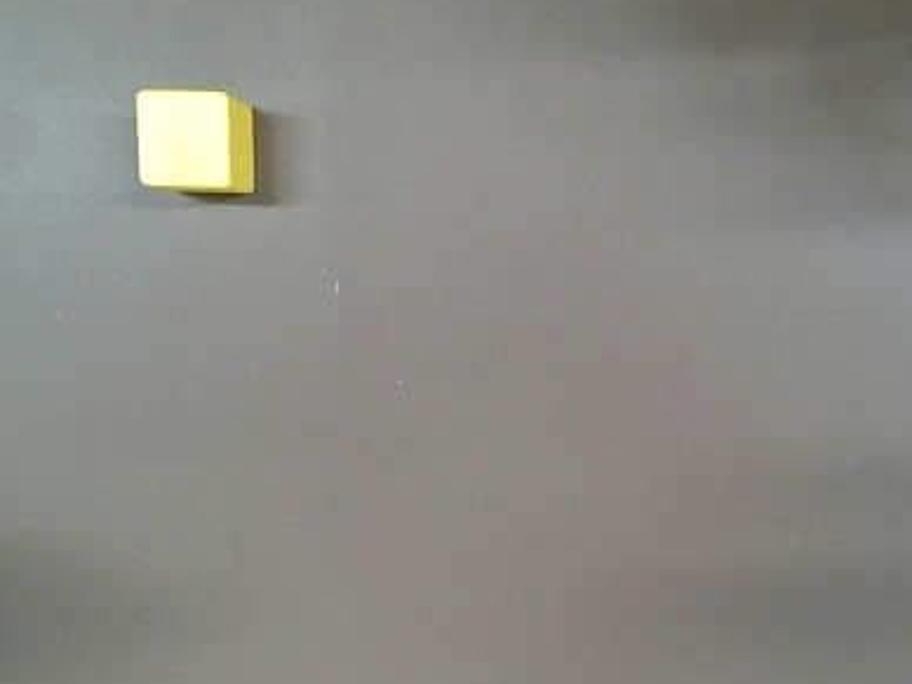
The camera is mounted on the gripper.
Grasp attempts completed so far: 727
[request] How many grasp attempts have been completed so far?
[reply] 727 grasp attempts
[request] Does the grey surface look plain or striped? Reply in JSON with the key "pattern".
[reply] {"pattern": "plain"}
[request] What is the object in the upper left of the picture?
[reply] A yellow block
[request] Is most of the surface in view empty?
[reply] Yes, most of it is empty.
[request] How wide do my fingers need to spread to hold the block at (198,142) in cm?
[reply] around 6.3 cm
